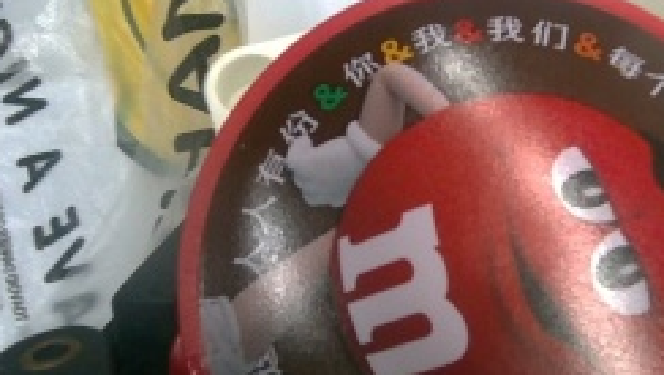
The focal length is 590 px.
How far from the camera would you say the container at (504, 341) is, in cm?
4.8 centimetres
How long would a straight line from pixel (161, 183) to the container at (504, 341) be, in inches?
6.6 inches
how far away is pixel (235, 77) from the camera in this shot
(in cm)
13.5 centimetres
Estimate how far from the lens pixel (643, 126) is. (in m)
0.051 metres
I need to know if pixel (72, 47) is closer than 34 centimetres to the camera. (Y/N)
Y
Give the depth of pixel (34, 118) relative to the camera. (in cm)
21.9 centimetres
